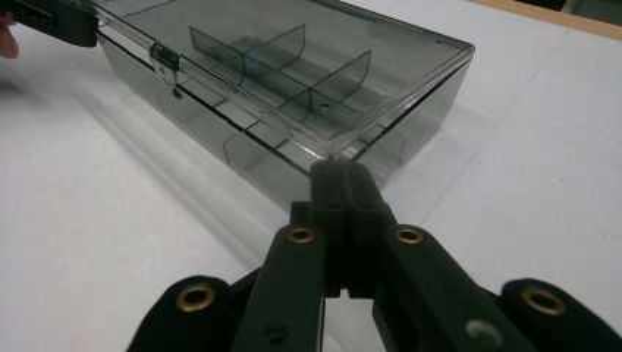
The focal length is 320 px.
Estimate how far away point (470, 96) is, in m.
0.218
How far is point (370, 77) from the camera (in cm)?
21.4
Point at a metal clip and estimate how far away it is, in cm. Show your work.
Position in the image: (165, 57)
Edges: (164, 47), (164, 79)
Size in the image = 79 - 47 = 32 px
Actual size ≈ 1.5 cm
Depth = focal length * actual size / size in the image = 320 * 1.5 / 32 = 15.0 cm
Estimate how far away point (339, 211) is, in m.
0.076
